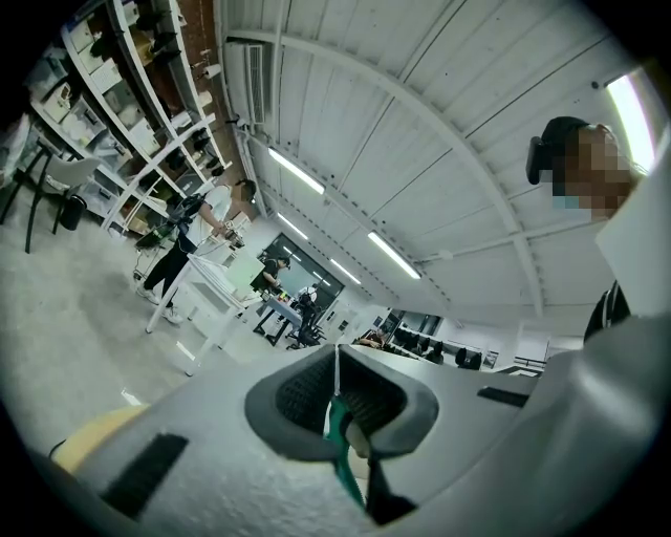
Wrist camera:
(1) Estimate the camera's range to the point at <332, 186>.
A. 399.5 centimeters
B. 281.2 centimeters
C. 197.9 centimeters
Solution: B.
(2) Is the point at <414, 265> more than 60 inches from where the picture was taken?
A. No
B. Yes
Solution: B.
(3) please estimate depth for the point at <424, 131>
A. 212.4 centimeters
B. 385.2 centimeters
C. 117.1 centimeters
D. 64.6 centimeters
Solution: C.
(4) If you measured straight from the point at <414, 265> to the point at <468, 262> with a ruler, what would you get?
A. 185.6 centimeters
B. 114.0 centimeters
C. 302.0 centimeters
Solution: B.
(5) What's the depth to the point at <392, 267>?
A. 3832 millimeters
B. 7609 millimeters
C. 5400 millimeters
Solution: A.
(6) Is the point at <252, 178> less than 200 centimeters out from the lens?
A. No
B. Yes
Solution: A.
